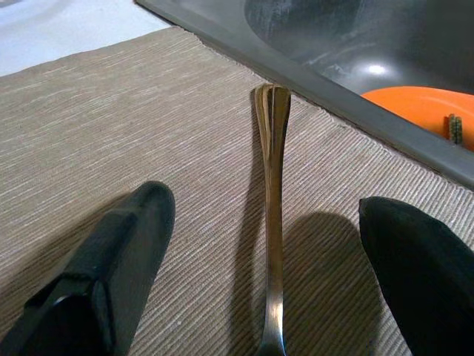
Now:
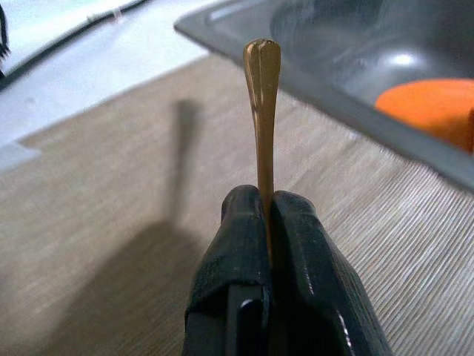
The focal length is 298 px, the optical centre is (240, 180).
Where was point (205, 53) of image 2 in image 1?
[166, 28]
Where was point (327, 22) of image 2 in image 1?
[304, 20]
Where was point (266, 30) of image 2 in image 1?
[239, 12]
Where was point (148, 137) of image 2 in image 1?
[82, 113]
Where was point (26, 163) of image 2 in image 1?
out of view
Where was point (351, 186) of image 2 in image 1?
[337, 180]
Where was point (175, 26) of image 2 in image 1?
[135, 0]
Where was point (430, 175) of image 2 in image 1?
[426, 172]
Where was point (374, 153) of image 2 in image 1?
[362, 143]
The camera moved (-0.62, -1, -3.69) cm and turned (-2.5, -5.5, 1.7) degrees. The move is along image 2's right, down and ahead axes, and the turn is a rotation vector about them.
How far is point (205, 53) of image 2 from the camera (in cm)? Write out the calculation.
Same point in image 1: (166, 28)
Lens distortion: small
Corrected for the turn = (166, 28) rotated by (2.5, 5.5, -1.7) degrees = (190, 16)
Shift in y = 16 − 53 = -37 px
Pixels from centre = 16 − 180 = -164 px
Depth = (focal length × move down − pixels from centre × move ahead) ÷ shift = (298 × (-1) − (-164) × (-3.69)) ÷ (-37) = (-298 − 605.16) ÷ (-37) = -903.16 ÷ (-37) = 24.4 cm
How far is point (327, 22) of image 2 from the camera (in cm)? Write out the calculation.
Same point in image 1: (304, 20)
Lens distortion: small
Corrected for the turn = (304, 20) rotated by (2.5, 5.5, -1.7) degrees = (331, -4)
Shift in y = -4 − 22 = -26 px
Pixels from centre = -4 − 180 = -184 px
Depth = (focal length × move down − pixels from centre × move ahead) ÷ shift = (298 × (-1) − (-184) × (-3.69)) ÷ (-26) = (-298 − 678.96) ÷ (-26) = -976.96 ÷ (-26) = 37.6 cm
